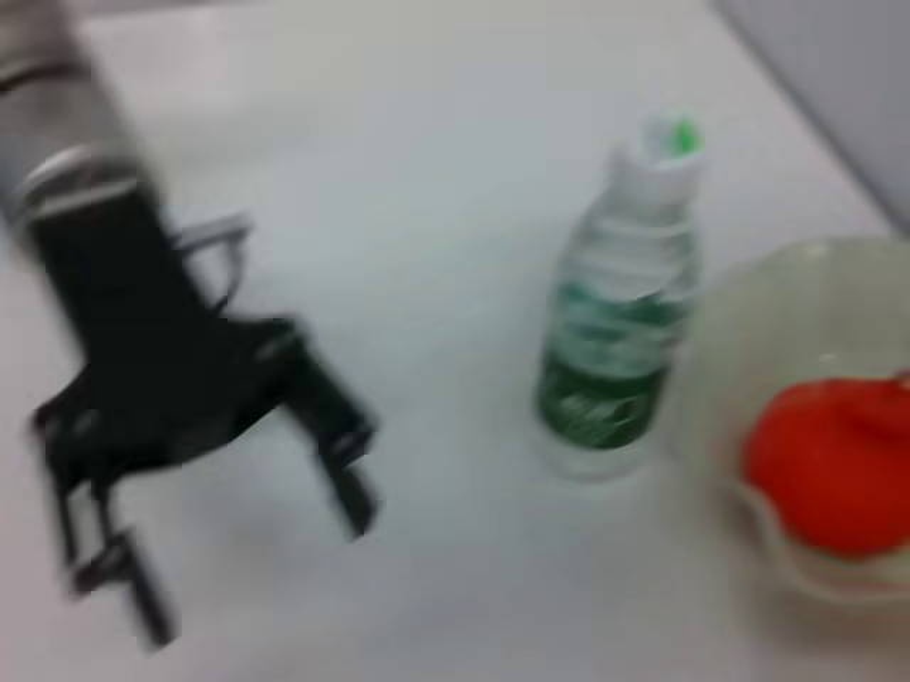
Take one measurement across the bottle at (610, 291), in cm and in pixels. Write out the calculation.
Physical span ≈ 5.7 cm
Endpoints: (555, 274), (688, 317)
Apparent span = √((688 - 555)² + (317 - 274)²) = 140 px
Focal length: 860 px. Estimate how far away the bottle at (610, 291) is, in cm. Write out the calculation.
Depth = focal length × physical span / apparent span = 860 × 5.7 / 140 = 35.0 cm
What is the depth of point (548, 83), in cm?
64.3
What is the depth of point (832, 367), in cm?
46.1
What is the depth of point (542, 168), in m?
0.578
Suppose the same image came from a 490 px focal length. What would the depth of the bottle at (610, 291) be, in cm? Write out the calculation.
Depth = focal length × physical span / apparent span = 490 × 5.7 / 140 = 19.9 cm
